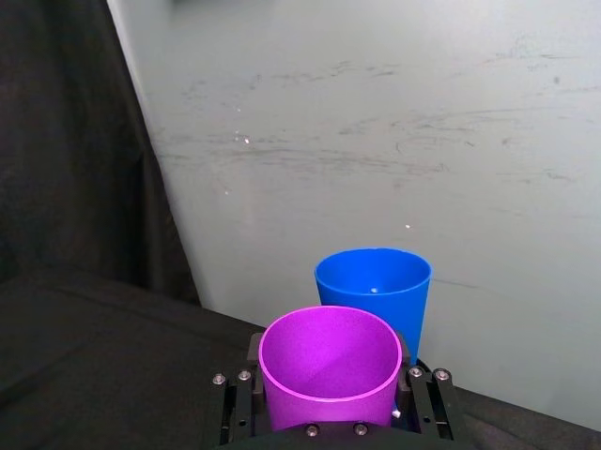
### Which of these two is further from the camera: the point at [258, 389], the blue cup? Format: JSON
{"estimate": "blue cup"}

### Locate a purple cup and estimate the distance from the camera (inches). Format: JSON
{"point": [330, 369], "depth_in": 6.4}

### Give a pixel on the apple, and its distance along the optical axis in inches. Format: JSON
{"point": null, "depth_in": null}

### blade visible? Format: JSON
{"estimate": false}

